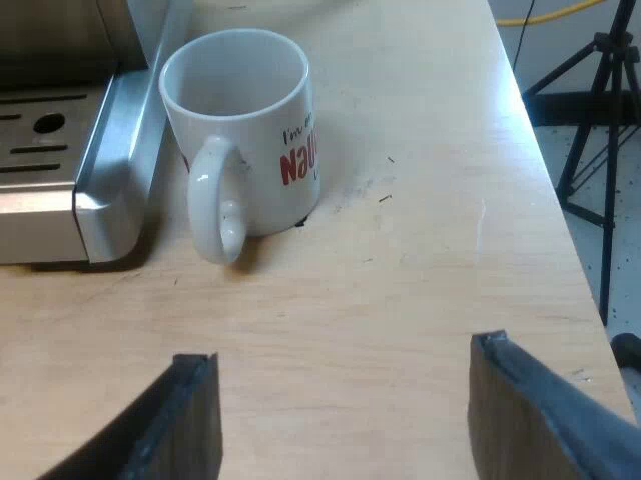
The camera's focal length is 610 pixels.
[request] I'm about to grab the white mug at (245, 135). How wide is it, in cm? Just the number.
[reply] 8
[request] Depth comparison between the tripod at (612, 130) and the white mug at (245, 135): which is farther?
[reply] tripod
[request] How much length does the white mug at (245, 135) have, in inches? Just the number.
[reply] 5
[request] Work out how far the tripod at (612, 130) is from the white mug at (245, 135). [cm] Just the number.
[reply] 104
